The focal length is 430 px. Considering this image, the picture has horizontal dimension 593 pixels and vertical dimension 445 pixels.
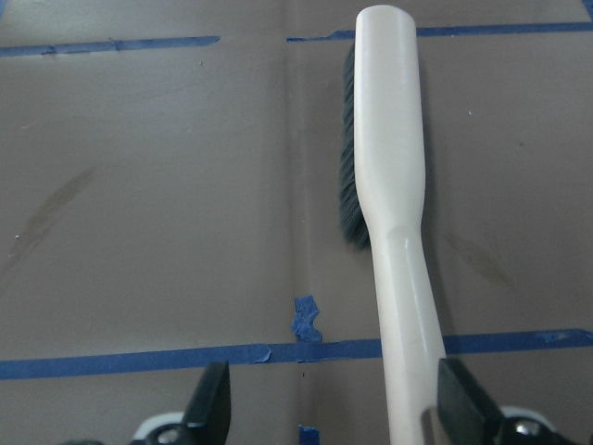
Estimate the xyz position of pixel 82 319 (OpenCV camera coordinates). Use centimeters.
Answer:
(-12.3, 5.4, 24.5)

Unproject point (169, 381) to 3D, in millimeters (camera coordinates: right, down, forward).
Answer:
(-70, 84, 230)

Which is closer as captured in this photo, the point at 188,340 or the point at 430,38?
the point at 188,340

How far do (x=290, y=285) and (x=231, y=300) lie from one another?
3.5 cm

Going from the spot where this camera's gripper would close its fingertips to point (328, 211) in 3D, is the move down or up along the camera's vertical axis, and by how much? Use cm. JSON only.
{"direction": "up", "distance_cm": 6.5}

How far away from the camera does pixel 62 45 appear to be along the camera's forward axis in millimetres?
336

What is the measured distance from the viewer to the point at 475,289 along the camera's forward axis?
249 mm

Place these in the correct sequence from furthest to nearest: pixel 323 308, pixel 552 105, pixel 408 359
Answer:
pixel 552 105 > pixel 323 308 > pixel 408 359

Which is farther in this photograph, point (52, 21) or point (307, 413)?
point (52, 21)

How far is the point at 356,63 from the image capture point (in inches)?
11.69

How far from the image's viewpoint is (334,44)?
0.332 meters

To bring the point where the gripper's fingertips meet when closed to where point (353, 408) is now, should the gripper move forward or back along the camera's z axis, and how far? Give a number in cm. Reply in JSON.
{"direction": "forward", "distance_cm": 6.3}

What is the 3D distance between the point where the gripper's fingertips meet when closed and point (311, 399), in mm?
74

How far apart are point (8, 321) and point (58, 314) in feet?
0.093

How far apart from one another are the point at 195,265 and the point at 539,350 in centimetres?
20.0

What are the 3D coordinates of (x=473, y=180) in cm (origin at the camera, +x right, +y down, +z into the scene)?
(11.4, -2.9, 28.0)

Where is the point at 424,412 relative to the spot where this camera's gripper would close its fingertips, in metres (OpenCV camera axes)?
(0.038, 0.019, 0.014)

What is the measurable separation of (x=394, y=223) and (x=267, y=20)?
212 mm

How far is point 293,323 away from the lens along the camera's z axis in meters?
0.242

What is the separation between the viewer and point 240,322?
0.243 m

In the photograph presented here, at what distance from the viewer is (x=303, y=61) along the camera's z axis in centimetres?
32.5

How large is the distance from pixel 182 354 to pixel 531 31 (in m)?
0.346

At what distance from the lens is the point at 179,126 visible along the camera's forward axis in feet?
0.988

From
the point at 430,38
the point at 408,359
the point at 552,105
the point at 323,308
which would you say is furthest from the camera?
the point at 430,38

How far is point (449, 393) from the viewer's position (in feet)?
0.458

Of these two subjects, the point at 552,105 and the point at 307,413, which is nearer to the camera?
the point at 307,413

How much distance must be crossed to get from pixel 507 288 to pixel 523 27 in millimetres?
219
